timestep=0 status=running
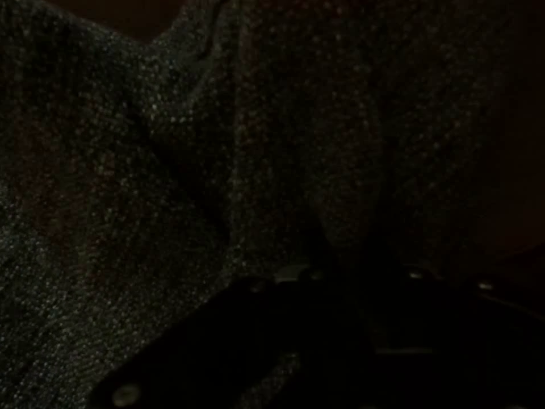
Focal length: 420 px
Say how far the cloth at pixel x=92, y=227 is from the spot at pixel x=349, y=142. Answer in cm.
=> About 11.4 centimetres
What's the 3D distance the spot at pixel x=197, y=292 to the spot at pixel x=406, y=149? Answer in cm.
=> About 10.5 centimetres
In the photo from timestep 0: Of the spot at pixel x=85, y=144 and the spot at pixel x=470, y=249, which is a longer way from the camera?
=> The spot at pixel x=470, y=249
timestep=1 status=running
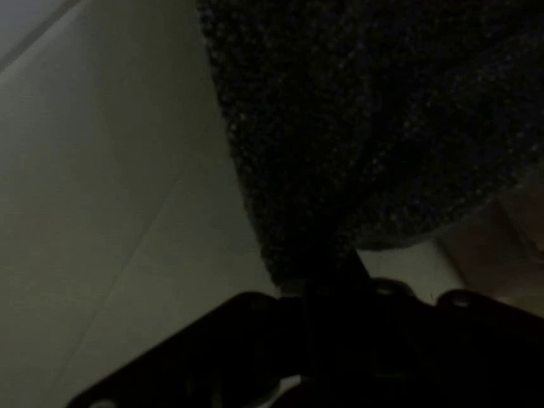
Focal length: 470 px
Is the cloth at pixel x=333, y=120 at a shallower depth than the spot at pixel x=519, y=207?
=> Yep
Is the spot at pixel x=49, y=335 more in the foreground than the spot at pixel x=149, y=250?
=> Yep
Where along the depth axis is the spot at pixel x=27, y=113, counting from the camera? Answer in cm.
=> About 17.9 centimetres
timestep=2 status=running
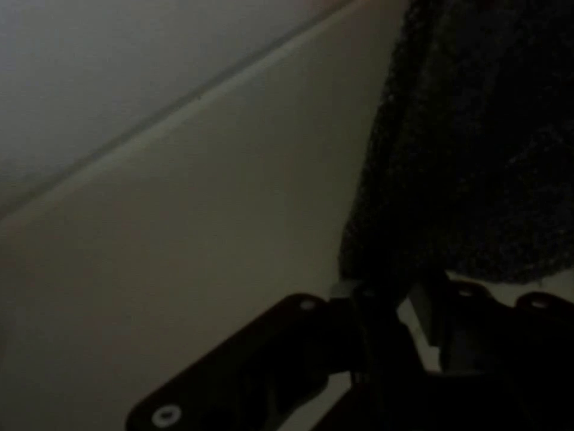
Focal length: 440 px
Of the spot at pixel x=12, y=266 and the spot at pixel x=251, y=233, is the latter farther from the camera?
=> Yep
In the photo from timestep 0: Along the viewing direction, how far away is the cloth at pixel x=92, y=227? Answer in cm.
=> About 18.0 centimetres
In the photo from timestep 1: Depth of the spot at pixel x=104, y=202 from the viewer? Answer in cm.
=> About 19.5 centimetres
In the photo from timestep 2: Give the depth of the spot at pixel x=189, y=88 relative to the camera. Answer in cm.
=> About 17.2 centimetres
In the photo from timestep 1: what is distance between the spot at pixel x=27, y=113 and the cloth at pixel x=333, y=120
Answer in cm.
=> About 12.3 centimetres
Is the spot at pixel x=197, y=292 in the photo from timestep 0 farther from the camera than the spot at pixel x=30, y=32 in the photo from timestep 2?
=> Yep
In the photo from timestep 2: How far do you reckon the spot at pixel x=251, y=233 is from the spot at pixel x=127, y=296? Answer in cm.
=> About 5.4 centimetres
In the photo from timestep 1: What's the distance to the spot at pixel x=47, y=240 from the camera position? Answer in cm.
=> About 17.4 centimetres
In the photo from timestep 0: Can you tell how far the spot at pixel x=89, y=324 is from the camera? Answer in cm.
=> About 19.0 centimetres
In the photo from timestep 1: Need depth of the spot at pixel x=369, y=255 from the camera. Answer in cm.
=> About 33.5 centimetres
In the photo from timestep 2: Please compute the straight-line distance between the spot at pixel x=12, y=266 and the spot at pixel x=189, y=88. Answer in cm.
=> About 8.6 centimetres
